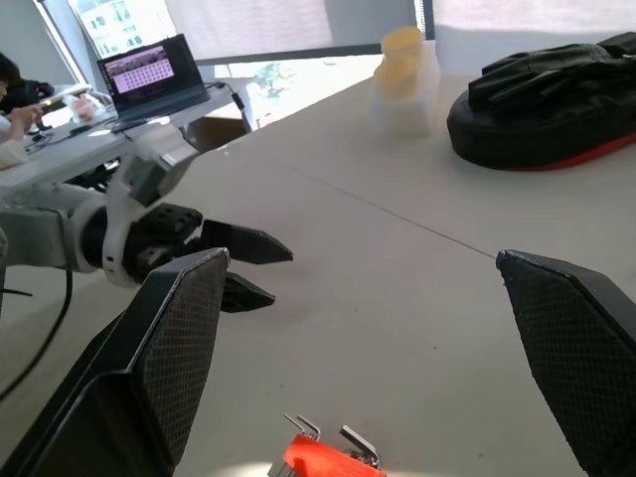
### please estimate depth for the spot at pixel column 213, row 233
Approximately 31.4 cm.

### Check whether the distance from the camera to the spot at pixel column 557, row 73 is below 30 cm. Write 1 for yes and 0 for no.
0

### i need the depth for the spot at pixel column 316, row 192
Approximately 47.9 cm.

